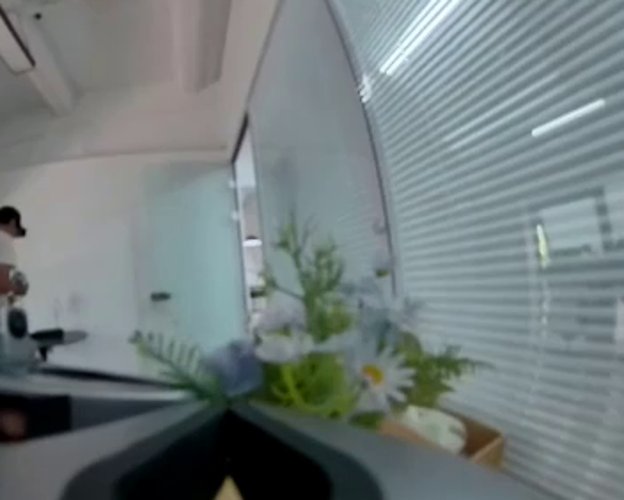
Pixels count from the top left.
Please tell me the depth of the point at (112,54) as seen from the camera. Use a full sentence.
The distance between the camera and the point at (112,54) comes out to 184 centimeters.

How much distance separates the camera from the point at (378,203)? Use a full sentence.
Measured from the camera, the point at (378,203) is 70 centimeters away.

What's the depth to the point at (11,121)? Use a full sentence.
The estimated depth of the point at (11,121) from the camera is 169 centimeters.

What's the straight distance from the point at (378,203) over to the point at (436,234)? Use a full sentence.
A string stretched from the point at (378,203) to the point at (436,234) would measure 19 centimeters.

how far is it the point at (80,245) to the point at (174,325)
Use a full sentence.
The real-world distance between the point at (80,245) and the point at (174,325) is approximately 122 centimeters.

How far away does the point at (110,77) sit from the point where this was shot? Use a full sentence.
Relative to the camera, the point at (110,77) sits at a depth of 209 centimeters.

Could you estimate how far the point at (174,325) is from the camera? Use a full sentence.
The z-distance from the camera to the point at (174,325) is 214 centimeters.

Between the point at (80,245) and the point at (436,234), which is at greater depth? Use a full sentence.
For the point at (80,245) versus the point at (436,234), the deeper object is the point at (80,245).

